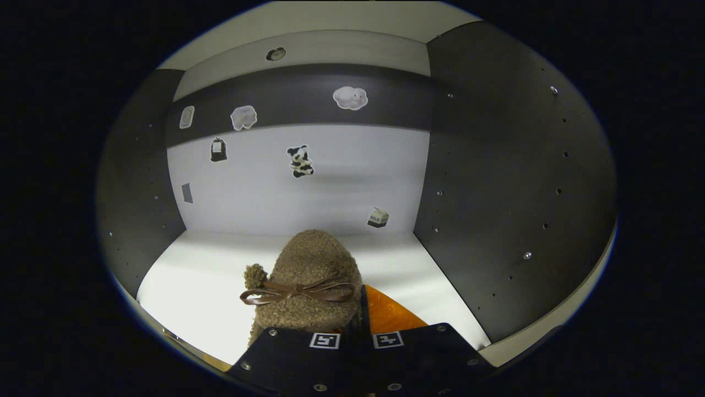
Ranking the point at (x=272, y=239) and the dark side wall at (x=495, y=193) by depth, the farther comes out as the point at (x=272, y=239).
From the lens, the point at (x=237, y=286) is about 181 mm away.
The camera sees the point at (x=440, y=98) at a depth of 202 mm.
